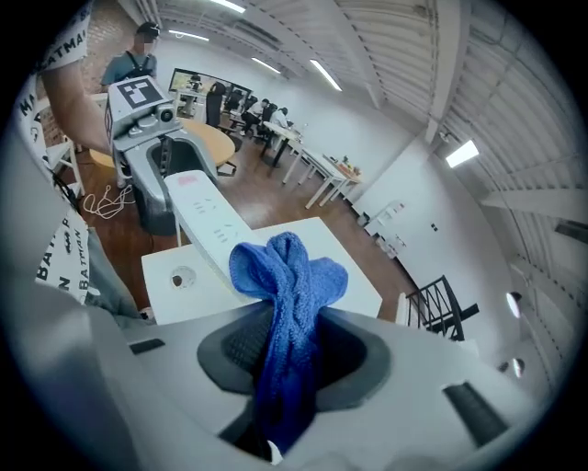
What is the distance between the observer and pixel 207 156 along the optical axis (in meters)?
0.162

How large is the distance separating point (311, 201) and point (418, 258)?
125.61 inches

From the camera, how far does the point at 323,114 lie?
3399 millimetres

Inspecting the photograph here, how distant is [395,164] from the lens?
2.737 meters

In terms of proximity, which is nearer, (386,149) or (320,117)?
(386,149)

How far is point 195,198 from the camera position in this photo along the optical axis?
0.429 ft

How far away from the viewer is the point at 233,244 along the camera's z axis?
12.9 cm

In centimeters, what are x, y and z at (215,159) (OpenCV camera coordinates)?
(-45.4, -41.8, 66.5)

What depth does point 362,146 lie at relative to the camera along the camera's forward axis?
314.5cm

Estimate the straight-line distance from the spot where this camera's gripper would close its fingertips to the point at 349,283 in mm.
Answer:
574

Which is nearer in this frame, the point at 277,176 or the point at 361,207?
the point at 277,176

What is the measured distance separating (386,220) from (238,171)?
3.449 meters

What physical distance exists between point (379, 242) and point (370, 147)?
99.07 inches

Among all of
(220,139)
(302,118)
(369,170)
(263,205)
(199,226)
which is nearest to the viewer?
(199,226)

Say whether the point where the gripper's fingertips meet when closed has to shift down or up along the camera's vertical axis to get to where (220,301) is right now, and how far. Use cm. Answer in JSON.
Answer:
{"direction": "down", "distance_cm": 11.6}

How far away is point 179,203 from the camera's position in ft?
0.388

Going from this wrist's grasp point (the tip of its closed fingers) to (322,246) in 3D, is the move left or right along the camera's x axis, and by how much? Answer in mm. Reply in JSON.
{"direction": "right", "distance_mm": 135}

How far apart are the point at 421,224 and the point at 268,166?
3.906 m

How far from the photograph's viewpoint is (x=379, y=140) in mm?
2842

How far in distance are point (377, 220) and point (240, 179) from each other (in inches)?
126.18

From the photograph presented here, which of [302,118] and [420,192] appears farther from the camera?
[302,118]

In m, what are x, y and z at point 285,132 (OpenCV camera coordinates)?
(-0.216, -2.116, 2.535)

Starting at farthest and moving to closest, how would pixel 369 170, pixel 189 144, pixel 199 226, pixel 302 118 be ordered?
pixel 302 118
pixel 369 170
pixel 189 144
pixel 199 226

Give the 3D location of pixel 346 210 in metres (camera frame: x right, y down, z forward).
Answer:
(1.389, -0.628, 3.590)

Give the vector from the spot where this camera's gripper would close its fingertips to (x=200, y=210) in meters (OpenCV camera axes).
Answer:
(-0.093, -0.077, 0.022)

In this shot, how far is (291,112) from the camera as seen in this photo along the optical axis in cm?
392.3

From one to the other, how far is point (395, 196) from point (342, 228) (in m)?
1.752
